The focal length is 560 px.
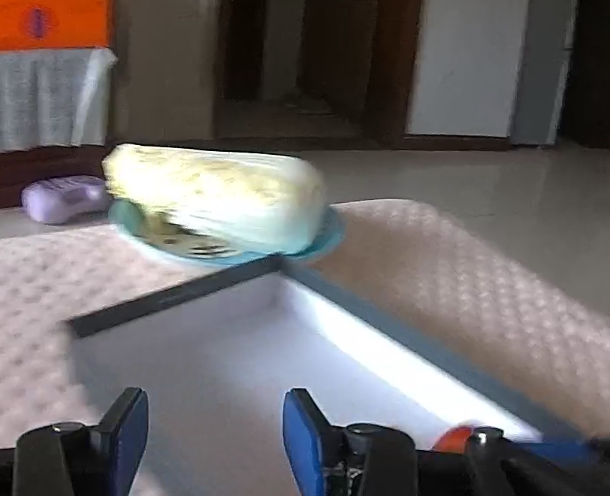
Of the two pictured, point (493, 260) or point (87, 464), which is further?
point (493, 260)

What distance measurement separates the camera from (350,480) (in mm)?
105

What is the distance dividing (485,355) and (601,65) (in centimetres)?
408.2

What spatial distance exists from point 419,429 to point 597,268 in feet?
6.310

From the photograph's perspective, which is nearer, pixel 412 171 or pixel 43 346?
pixel 43 346

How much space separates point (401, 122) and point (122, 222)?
2.485 meters

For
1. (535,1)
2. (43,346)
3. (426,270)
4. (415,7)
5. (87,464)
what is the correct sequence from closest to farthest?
1. (87,464)
2. (43,346)
3. (426,270)
4. (415,7)
5. (535,1)

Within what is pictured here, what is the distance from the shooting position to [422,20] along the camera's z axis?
255.9 centimetres

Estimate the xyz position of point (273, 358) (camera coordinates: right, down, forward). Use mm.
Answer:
(-20, 72, 366)

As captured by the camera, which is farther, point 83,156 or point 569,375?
point 83,156

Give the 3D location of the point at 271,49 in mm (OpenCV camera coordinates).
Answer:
(-190, -1300, 3519)

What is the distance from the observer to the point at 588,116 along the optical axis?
12.313ft

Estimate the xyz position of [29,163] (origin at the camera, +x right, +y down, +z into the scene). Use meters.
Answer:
(-0.847, -0.273, 1.586)

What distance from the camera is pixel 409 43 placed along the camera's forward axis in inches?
102.81

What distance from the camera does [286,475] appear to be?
27.6cm

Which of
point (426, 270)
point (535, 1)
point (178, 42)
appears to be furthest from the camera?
point (535, 1)

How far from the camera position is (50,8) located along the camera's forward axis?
1.430m

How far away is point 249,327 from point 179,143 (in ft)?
6.444

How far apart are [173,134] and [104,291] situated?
1895 mm

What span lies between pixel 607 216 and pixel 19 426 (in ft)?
9.128

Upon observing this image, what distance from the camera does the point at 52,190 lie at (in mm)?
1557

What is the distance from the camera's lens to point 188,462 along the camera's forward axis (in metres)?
0.271

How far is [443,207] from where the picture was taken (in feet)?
7.348
